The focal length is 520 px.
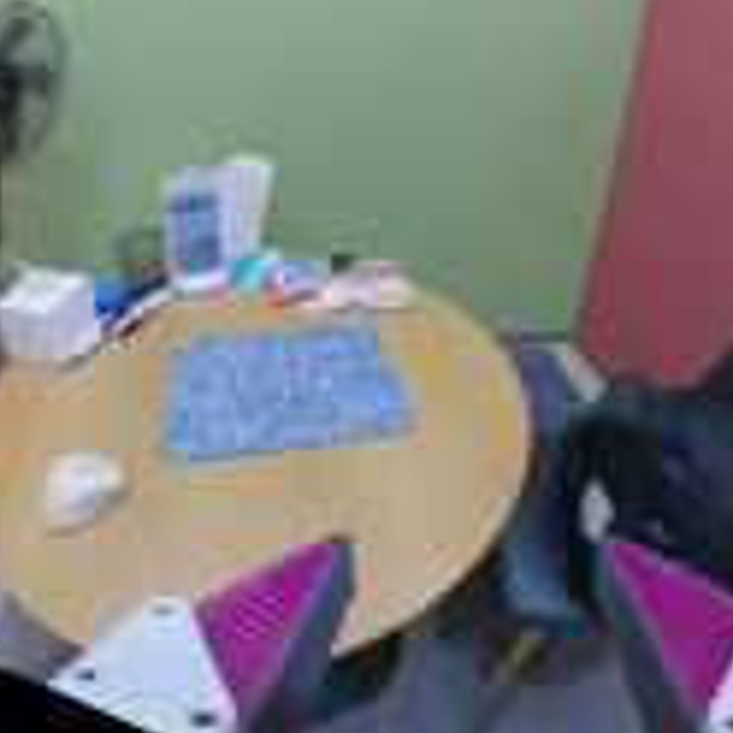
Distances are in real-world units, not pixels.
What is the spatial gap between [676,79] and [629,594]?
1752 mm

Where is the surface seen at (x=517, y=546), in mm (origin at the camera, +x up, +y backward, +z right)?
(-303, -799, 240)

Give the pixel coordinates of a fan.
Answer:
[8, 91]

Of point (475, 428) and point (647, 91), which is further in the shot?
point (647, 91)

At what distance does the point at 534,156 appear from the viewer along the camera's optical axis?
5.326ft

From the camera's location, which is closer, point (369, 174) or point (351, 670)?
point (351, 670)

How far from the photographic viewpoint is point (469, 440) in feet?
1.93

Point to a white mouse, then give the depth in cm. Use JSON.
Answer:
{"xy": [85, 481], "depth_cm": 47.0}

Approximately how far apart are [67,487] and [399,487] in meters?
0.36

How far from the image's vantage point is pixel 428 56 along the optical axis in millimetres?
1387

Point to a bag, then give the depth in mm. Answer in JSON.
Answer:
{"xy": [653, 481], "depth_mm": 554}

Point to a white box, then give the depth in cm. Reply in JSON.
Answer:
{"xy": [50, 310], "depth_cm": 64.1}

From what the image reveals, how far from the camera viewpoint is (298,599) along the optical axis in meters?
0.12

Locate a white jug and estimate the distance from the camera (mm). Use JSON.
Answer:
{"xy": [245, 221], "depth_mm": 1226}

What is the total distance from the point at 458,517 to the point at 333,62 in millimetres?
1385

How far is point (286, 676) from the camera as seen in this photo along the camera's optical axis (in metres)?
0.10

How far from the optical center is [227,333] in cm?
76.5

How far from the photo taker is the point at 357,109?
1.46 metres

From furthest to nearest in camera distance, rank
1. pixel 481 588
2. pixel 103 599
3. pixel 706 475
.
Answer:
pixel 481 588
pixel 706 475
pixel 103 599

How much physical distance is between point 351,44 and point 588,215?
3.564 feet

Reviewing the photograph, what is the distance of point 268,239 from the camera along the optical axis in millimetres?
1672

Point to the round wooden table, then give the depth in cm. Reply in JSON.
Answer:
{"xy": [375, 493], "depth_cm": 52.2}

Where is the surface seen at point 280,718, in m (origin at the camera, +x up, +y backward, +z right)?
(-0.073, -0.089, -0.022)
